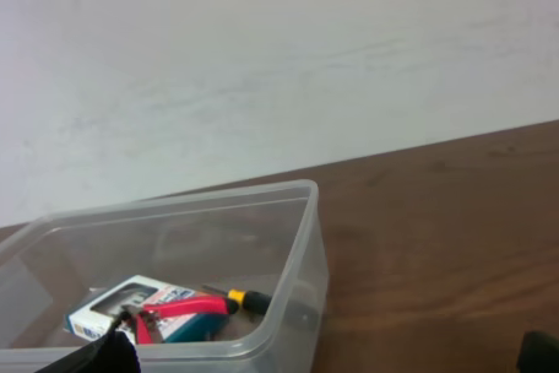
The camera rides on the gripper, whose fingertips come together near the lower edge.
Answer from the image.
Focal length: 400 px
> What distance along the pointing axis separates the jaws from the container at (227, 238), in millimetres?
About 291 mm along the axis.
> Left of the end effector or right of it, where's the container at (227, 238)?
The answer is left.
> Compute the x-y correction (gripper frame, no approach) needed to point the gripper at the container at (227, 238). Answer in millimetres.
Move the gripper 101 mm left and 116 mm down.
